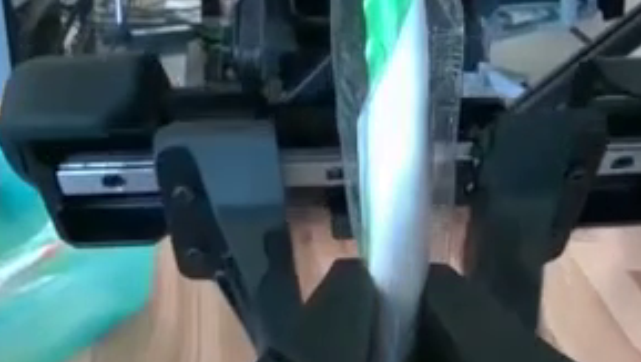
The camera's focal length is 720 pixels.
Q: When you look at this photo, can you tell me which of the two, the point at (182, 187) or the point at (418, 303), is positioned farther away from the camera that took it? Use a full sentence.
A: Between the point at (182, 187) and the point at (418, 303), the one lying at greater depth is the point at (182, 187).
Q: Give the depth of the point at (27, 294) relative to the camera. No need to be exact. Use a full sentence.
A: In this image, the depth of the point at (27, 294) is roughly 0.41 m.
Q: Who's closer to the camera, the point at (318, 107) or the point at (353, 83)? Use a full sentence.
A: Of the two, the point at (318, 107) and the point at (353, 83), the one nearest the camera is the point at (353, 83).
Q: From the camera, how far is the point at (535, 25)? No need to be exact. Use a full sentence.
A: The camera is separated from the point at (535, 25) by 2.61 m.
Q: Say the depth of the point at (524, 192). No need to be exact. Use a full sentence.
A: The distance between the lens and the point at (524, 192) is 0.18 m.
